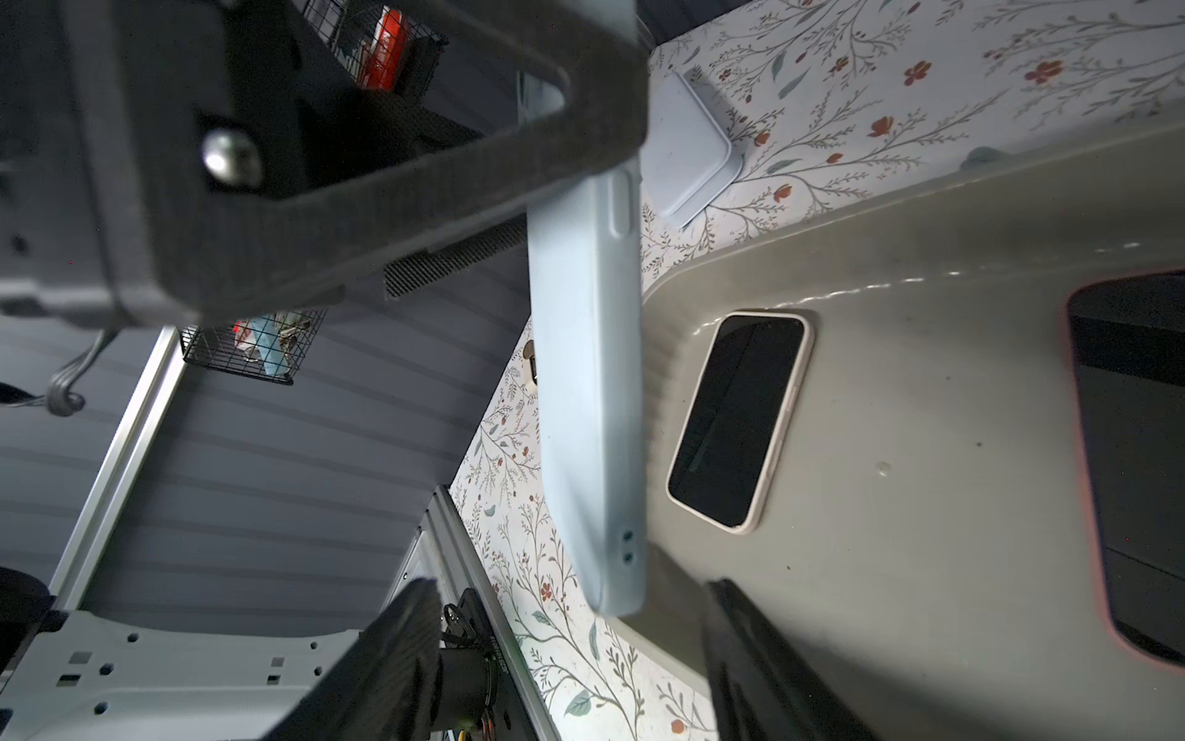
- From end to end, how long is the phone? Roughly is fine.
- 0.15 metres
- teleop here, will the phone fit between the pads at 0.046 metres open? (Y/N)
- N
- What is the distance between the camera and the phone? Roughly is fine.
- 0.31 metres
